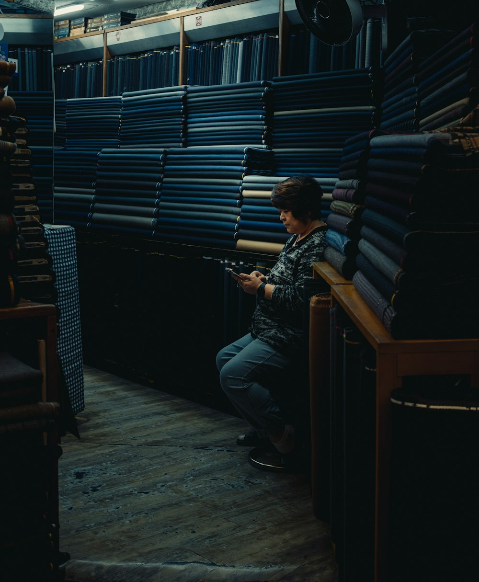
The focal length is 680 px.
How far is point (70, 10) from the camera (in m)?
7.098
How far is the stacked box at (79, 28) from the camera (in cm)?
550.4
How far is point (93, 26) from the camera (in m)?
5.398
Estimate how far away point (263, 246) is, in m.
3.678
